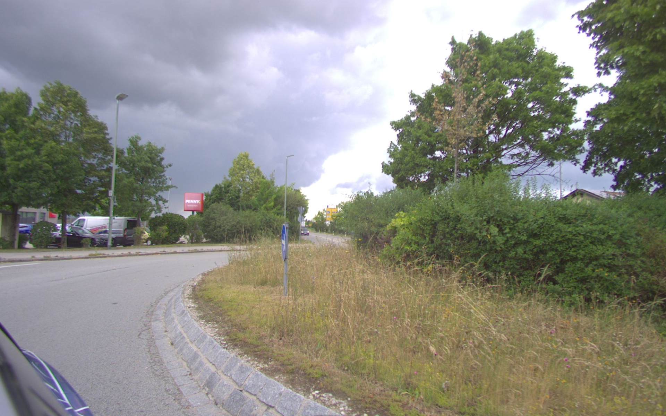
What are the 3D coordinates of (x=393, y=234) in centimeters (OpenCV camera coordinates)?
(137, 55, 717)

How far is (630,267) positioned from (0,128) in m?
23.2

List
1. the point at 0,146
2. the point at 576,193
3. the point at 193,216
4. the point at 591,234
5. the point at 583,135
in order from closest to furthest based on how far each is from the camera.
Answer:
the point at 591,234, the point at 576,193, the point at 583,135, the point at 0,146, the point at 193,216

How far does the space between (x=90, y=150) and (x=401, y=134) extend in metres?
18.2

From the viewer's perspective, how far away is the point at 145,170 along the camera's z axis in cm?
2288

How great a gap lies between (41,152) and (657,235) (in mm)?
21886

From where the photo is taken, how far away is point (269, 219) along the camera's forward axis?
30.1m

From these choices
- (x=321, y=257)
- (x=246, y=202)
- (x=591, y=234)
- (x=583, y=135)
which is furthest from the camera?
(x=246, y=202)

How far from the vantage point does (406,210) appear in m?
8.67

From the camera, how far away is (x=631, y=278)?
4125 mm

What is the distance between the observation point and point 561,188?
4.75 m

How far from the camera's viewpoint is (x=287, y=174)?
1308 inches

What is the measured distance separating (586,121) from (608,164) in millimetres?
3307

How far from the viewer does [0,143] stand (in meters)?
16.3

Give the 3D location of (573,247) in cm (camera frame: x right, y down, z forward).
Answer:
(316, 50, 445)

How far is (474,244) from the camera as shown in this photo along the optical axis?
5.65 m

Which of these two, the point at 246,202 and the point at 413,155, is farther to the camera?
the point at 246,202

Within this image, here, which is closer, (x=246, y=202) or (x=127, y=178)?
(x=127, y=178)

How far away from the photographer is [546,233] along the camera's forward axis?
15.5 ft

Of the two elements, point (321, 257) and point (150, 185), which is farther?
point (150, 185)

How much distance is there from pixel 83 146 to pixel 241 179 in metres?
16.5

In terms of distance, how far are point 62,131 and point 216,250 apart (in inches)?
398

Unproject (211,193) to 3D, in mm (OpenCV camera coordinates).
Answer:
(-10911, -1208, 32514)
